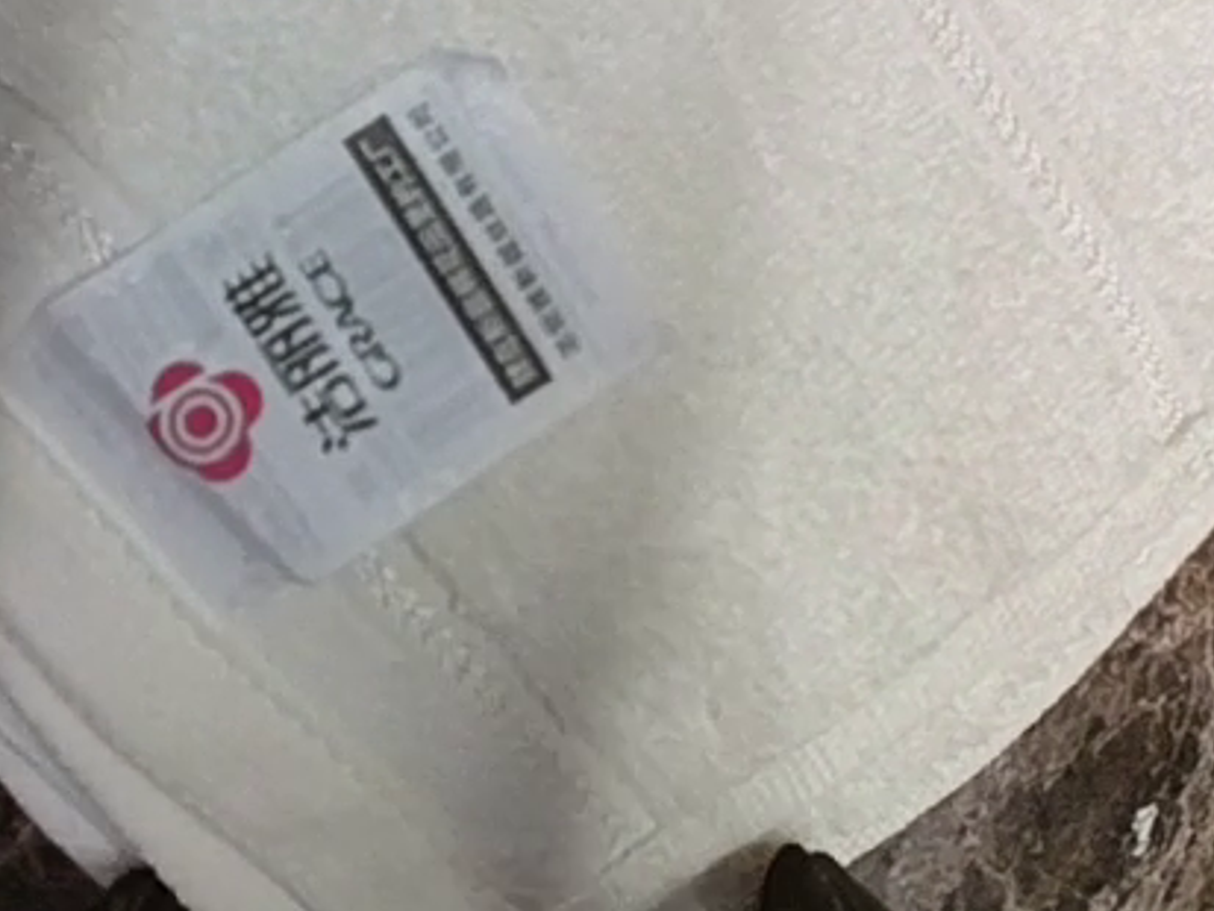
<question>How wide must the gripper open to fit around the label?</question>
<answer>Maybe 3.5 cm.</answer>
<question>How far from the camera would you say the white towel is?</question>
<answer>Around 9.5 cm.</answer>
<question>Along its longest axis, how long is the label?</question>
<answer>I make the label about 5.3 cm.</answer>
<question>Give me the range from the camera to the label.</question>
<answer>The camera is 9.3 cm from the label.</answer>
